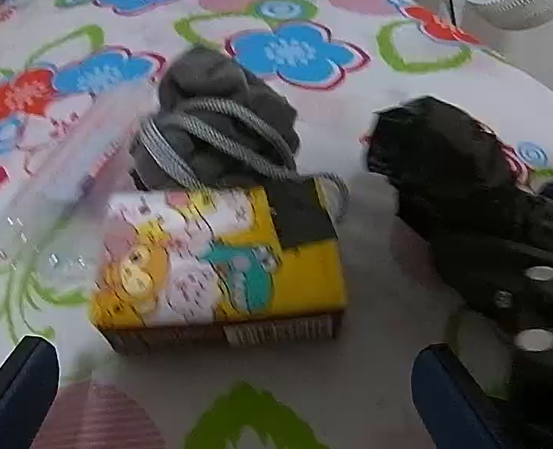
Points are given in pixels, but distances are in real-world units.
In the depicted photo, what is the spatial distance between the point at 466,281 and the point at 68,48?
28.8 centimetres

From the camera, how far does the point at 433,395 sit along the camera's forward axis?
9.7cm

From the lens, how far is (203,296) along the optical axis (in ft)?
0.426

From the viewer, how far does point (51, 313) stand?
152 millimetres

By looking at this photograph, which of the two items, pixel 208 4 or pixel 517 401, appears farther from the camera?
pixel 208 4

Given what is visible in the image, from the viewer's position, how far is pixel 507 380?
132 millimetres

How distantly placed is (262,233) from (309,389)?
0.161 feet

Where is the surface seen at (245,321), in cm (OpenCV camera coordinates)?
(-0.8, 2.7, 12.8)

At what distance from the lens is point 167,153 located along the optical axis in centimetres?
15.5

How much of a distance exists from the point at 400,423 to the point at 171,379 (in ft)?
0.229

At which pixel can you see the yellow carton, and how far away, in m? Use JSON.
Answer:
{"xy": [220, 263], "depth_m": 0.136}

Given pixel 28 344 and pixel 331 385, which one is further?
pixel 331 385

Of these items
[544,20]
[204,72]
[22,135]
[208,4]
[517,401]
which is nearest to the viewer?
[517,401]

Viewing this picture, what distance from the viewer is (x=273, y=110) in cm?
15.7

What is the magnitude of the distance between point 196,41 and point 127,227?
0.578ft

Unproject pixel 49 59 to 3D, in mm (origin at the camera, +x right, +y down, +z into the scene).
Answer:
(-151, -112, 281)

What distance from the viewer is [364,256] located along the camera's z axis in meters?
0.166

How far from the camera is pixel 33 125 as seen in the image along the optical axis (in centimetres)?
22.7
